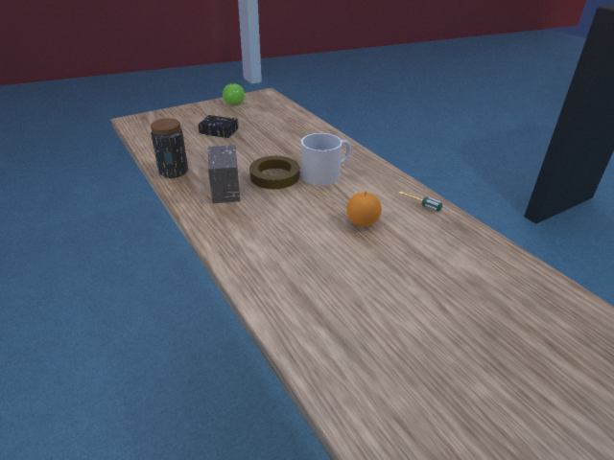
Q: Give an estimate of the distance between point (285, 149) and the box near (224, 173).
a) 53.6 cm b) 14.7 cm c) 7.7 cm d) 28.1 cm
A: d) 28.1 cm
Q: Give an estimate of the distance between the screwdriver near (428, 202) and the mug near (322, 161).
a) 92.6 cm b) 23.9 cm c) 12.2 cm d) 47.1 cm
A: b) 23.9 cm
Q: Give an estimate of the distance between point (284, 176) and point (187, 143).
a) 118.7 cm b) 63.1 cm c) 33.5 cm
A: c) 33.5 cm
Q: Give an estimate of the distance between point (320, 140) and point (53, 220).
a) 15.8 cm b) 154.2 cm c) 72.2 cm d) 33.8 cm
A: b) 154.2 cm
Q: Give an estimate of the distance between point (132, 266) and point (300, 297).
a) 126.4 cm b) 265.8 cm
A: a) 126.4 cm
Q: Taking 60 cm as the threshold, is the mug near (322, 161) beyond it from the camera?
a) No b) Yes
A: b) Yes
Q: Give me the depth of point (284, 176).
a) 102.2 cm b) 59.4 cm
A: a) 102.2 cm
